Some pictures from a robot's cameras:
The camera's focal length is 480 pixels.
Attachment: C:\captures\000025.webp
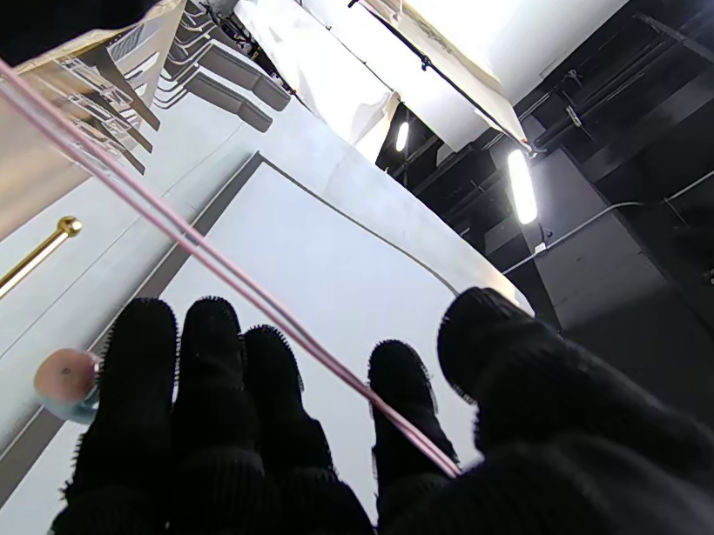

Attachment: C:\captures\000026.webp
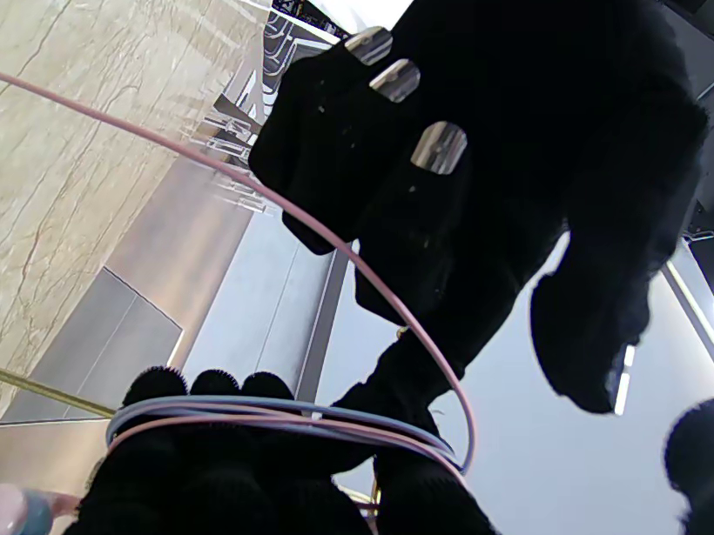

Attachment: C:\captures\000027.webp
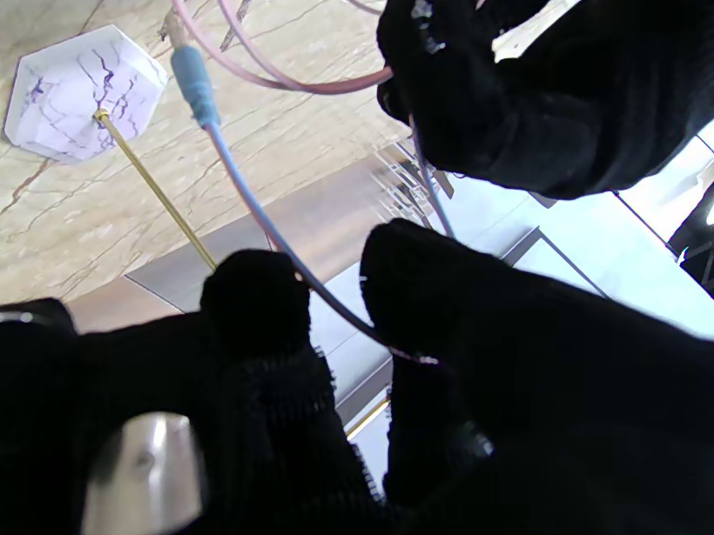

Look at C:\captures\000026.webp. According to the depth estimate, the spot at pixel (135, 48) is 38 cm from the camera.
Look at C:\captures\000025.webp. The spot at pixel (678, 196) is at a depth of 356 cm.
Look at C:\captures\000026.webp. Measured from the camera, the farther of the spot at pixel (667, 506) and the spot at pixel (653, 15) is the spot at pixel (667, 506).
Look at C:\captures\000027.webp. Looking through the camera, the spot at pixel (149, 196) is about 42 cm away.
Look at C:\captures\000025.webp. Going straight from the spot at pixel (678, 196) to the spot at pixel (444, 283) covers 311 cm.
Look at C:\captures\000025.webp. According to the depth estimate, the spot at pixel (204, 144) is 92 cm from the camera.
